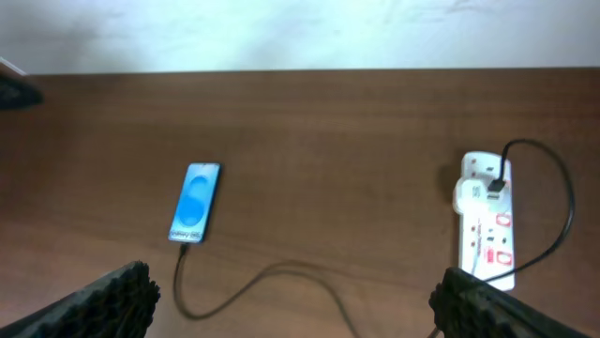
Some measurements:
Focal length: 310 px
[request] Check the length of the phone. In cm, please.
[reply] 15.6
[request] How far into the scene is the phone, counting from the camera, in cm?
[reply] 58.0
